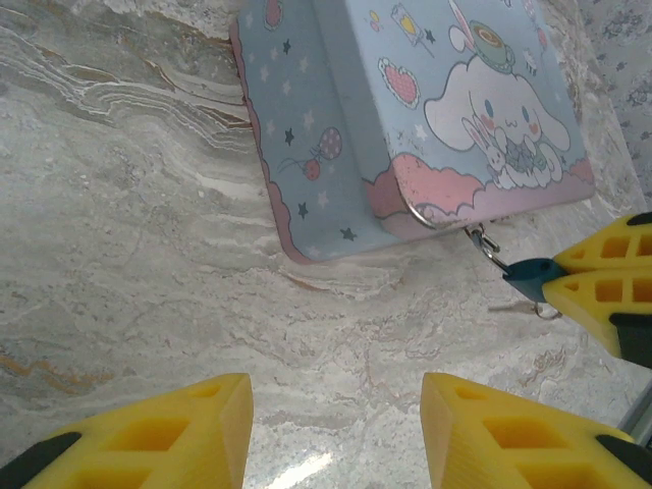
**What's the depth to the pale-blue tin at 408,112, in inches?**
5.1

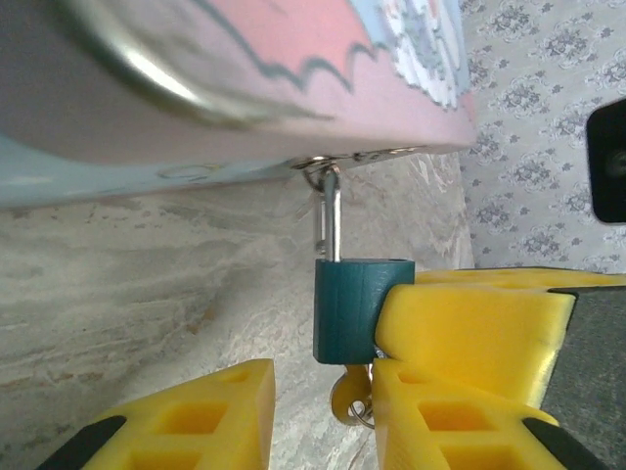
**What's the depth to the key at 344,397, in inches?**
3.9

